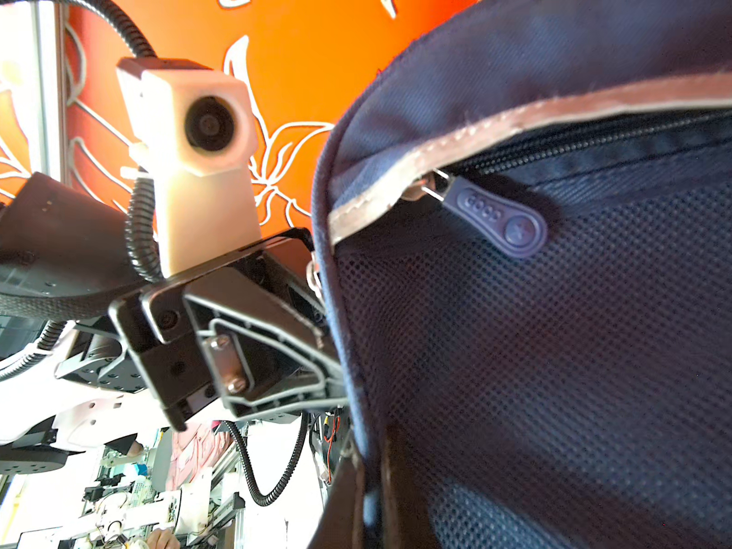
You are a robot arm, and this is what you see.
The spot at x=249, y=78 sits 43.5cm from the camera.
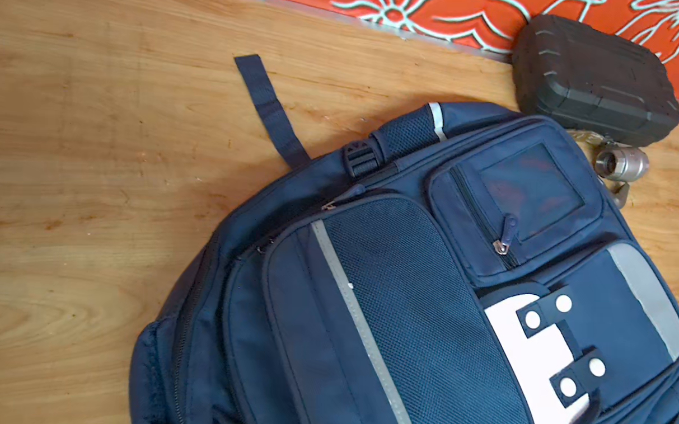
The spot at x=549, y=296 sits 30.8cm from the camera.
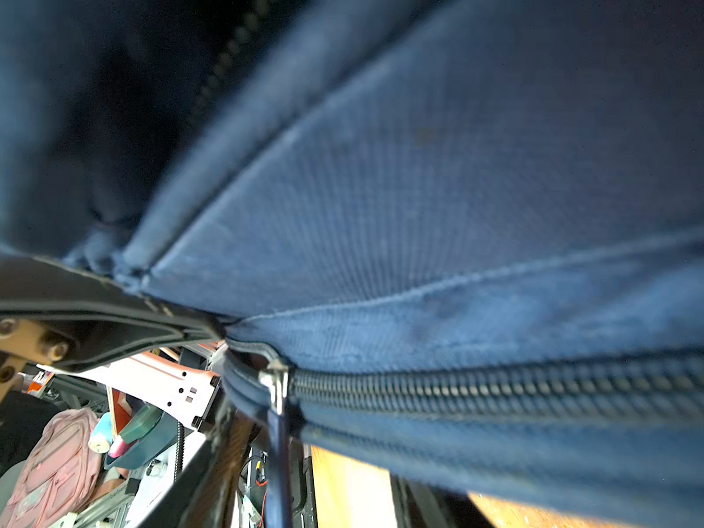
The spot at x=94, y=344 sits 10.2cm from the camera.
